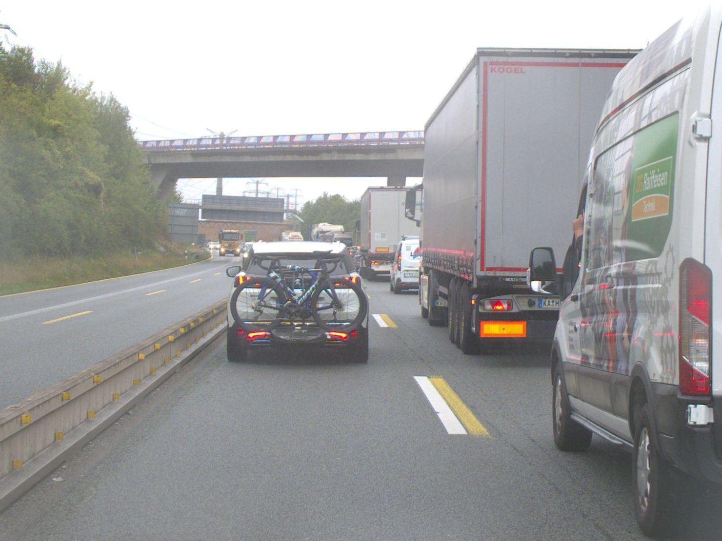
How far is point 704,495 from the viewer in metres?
7.66

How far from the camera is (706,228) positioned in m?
7.60

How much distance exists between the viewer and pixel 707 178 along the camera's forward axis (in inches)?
300

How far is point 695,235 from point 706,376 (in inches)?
26.2

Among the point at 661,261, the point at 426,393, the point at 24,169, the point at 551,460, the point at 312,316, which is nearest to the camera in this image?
the point at 661,261

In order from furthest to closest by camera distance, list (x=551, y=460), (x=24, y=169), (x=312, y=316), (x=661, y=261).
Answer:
(x=24, y=169) > (x=312, y=316) > (x=551, y=460) > (x=661, y=261)

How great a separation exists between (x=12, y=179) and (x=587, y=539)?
5769cm

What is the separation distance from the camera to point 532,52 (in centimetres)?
2053

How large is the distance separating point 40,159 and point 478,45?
53.0m

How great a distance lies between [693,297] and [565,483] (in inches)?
134

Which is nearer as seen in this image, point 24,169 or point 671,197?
point 671,197

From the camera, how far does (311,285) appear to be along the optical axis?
20.5 meters

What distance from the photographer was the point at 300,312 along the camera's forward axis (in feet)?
65.5

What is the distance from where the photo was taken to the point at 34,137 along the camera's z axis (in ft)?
237

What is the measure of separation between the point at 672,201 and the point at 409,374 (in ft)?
38.9

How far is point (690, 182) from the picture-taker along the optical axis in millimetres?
7904

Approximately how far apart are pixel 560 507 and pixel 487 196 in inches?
437

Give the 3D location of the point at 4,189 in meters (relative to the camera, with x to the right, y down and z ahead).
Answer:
(-13.49, -3.05, 63.09)

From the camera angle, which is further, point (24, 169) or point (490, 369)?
point (24, 169)

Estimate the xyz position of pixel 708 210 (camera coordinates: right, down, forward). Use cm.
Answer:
(158, -27, 764)

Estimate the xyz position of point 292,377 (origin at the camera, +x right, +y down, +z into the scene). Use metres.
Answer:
(-0.79, 1.23, 19.27)

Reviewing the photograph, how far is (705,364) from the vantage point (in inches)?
300

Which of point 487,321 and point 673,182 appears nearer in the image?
point 673,182
